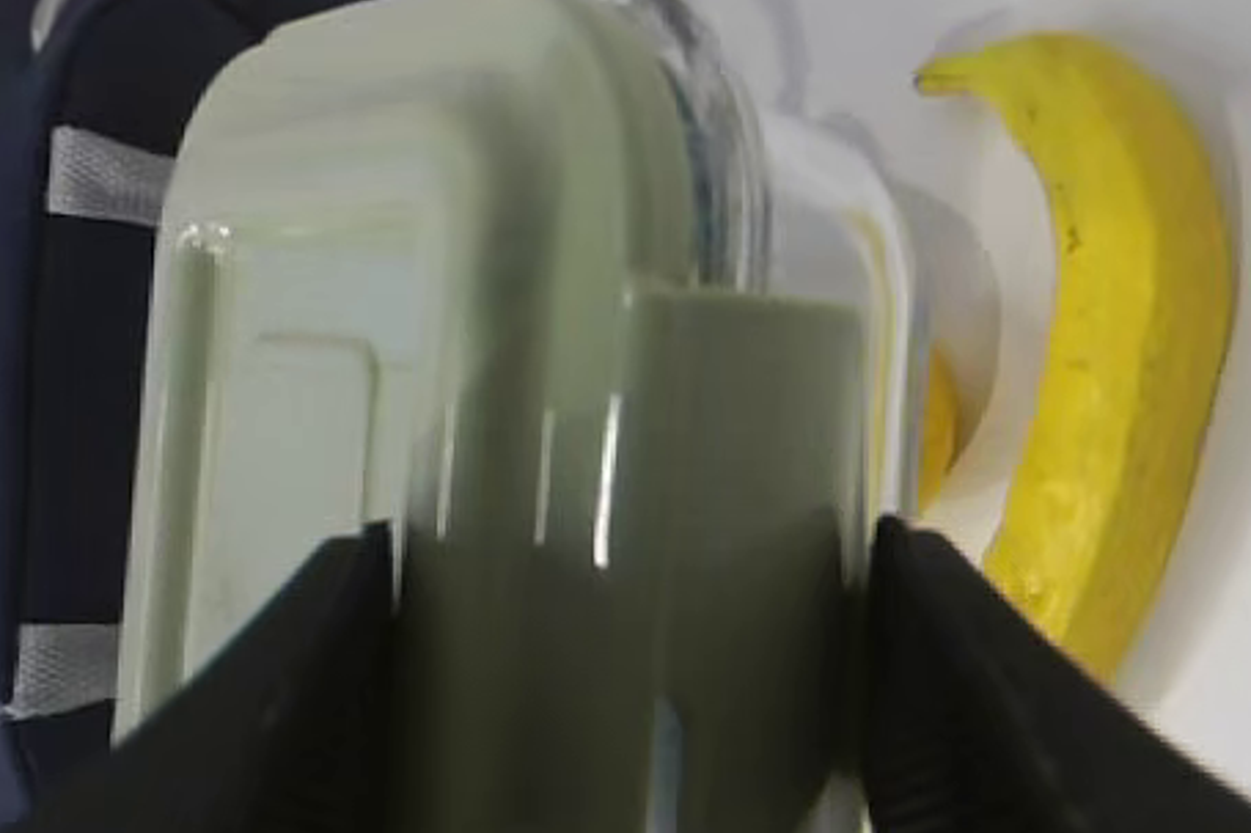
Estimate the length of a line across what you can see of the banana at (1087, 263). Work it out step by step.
True span ≈ 14.7 cm
Endpoints: (1055, 35), (1138, 626)
Span in the image = √((1138 − 1055)² + (626 − 35)²) = 597 px
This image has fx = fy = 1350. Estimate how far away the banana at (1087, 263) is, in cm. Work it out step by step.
Depth = focal length × true span / span in the image = 1350 × 14.7 / 597 = 33.2 cm
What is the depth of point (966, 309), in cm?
38.4
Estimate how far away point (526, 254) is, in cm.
11.3
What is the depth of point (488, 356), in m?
0.113
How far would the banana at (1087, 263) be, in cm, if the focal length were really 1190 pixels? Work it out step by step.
Depth = focal length × true span / span in the image = 1190 × 14.7 / 597 = 29.3 cm
